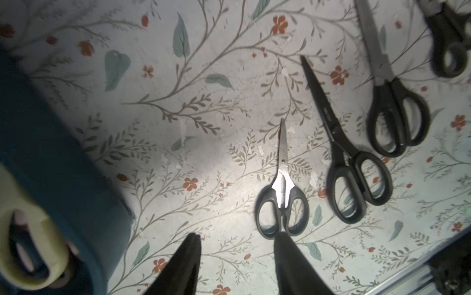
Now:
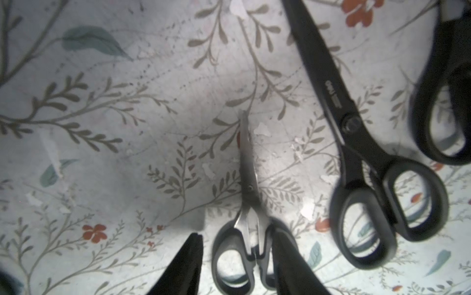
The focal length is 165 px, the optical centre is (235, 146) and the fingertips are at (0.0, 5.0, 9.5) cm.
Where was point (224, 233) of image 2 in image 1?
[265, 191]
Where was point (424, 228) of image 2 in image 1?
[381, 198]
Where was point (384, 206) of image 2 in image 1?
[357, 181]
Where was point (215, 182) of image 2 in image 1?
[264, 157]
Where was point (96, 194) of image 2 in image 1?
[198, 158]
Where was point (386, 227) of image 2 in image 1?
[360, 195]
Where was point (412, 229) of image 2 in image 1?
[374, 199]
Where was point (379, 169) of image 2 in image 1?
[352, 155]
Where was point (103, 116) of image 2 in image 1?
[214, 115]
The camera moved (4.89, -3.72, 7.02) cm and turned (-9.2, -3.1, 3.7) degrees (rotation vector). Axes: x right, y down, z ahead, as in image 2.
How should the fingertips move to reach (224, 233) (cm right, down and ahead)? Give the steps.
Same point in image 1: (265, 191)
Lens distortion: small
Without the rotation = (265, 191) rotated by (9.2, 3.1, -3.7) degrees = (275, 162)
Disparity in y = 162 − 233 = -71 px
Pixels from centre = 162 − 146 = 16 px
Depth = (focal length × move down − pixels from centre × move ahead) / disparity = (165 × (-3.72) − 16 × 7.02) / (-71) = (-613.8 − 112.32) / (-71) = -726.12 / (-71) = 10.2 cm
Right of the camera ≈ -0.7 cm
Down from the camera ≈ 5.0 cm
From the fingertips = (right, down, depth) − fingertips = (-0.7, 5.0, 10.2) − (0.0, 5.0, 9.5) = (-0.7, 0.0, 0.7) cm
Between the fingers? maybe
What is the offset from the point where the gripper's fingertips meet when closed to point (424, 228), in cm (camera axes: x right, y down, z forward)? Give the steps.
Same point in image 1: (381, 198)
Lens distortion: small
Without the rotation = (381, 198) rotated by (9.2, 3.1, -3.7) degrees = (395, 162)
Disparity in y = 162 − 228 = -66 px
Pixels from centre = 162 − 146 = 16 px
Depth = (focal length × move down − pixels from centre × move ahead) / disparity = (165 × (-3.72) − 16 × 7.02) / (-66) = (-613.8 − 112.32) / (-66) = -726.12 / (-66) = 11.0 cm
Right of the camera ≈ 12.7 cm
Down from the camera ≈ 5.1 cm
From the fingertips = (right, down, depth) − fingertips = (12.7, 5.1, 11.0) − (0.0, 5.0, 9.5) = (12.7, 0.1, 1.5) cm
Between the fingers? no
